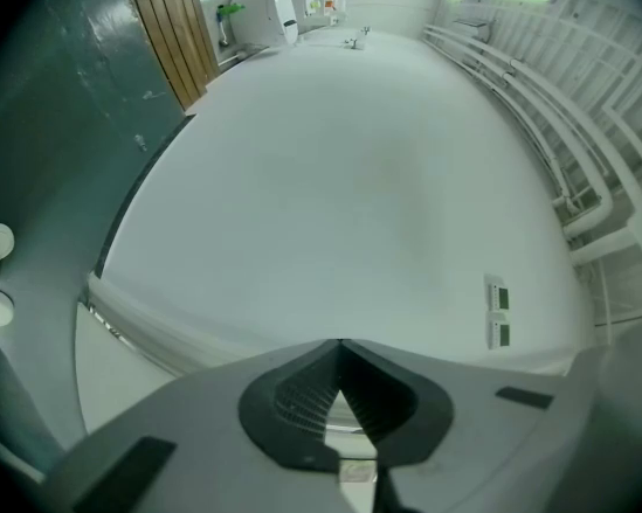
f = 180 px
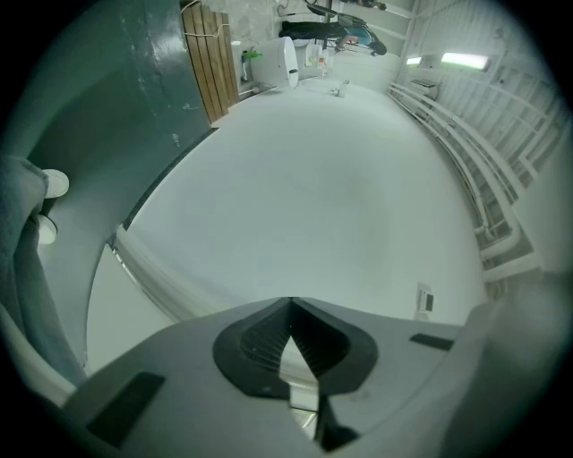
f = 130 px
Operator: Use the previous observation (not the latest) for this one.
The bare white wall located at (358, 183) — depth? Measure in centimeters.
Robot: ~53.4 cm
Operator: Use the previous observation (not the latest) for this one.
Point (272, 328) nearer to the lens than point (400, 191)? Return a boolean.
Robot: true
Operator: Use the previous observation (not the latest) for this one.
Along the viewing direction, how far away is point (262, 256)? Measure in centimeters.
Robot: ~46.6 cm
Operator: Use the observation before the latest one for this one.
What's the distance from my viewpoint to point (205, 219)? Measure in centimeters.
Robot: ~51.3 cm
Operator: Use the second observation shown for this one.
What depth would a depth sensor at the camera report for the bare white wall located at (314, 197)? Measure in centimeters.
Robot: ~55.9 cm
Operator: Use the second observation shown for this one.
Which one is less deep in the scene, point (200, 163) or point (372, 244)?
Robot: point (372, 244)
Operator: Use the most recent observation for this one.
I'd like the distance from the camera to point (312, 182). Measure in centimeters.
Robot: ~59.8 cm
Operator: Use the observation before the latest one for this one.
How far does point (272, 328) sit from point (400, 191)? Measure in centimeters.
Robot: ~55.2 cm
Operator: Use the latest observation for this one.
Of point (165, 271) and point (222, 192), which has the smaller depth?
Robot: point (165, 271)
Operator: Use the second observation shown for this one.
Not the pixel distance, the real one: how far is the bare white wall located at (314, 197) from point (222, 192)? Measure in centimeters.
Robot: ~41.3 cm
